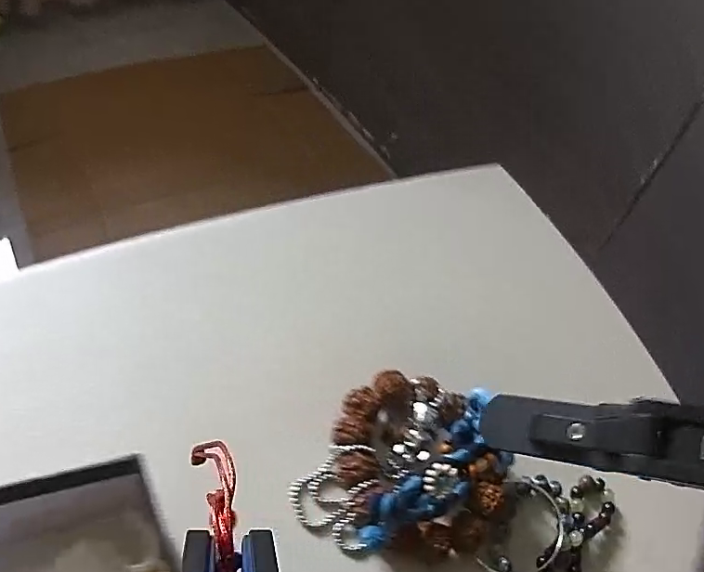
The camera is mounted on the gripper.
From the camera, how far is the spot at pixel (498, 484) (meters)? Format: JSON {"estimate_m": 0.259}
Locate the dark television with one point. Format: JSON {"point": null}
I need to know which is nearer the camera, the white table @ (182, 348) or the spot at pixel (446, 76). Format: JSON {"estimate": "white table @ (182, 348)"}
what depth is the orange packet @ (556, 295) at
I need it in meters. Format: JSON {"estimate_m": null}
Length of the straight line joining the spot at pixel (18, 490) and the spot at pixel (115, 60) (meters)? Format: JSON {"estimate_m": 1.317}
